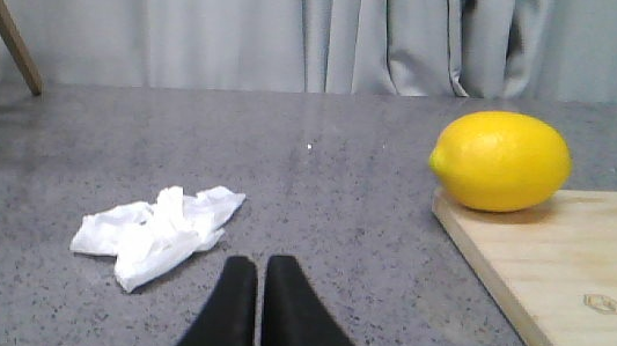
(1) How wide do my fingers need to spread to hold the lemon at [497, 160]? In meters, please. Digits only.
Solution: 0.085
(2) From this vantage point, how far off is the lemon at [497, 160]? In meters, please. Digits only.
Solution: 0.339
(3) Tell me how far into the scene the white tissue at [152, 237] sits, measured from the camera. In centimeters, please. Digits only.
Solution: 31.7
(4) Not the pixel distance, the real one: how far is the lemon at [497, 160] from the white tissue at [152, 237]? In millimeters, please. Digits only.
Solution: 206
